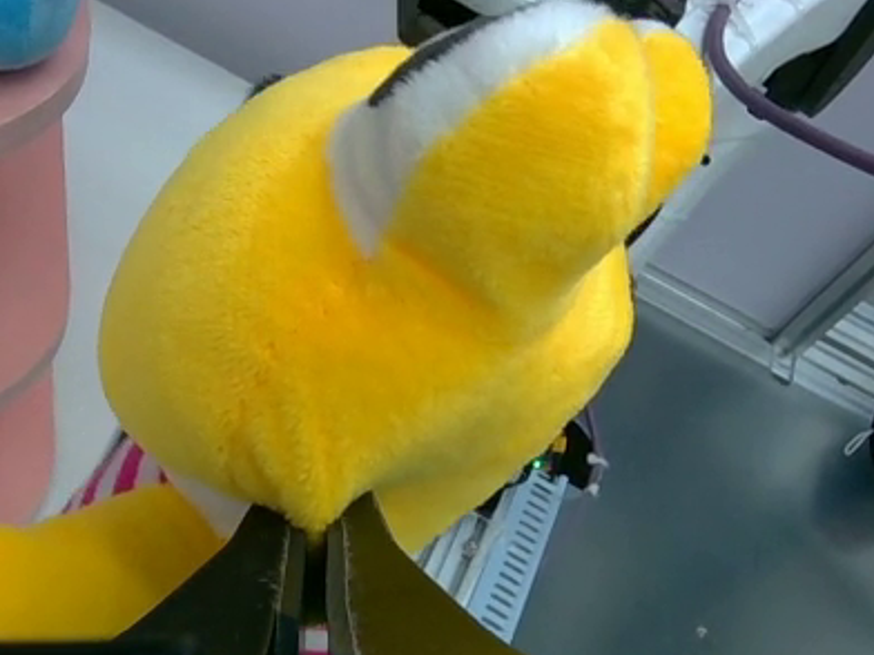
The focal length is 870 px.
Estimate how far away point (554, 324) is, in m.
0.128
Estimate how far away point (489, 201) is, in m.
0.111
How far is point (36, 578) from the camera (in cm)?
13.7
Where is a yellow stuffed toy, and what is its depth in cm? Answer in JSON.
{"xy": [371, 292], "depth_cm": 12.2}
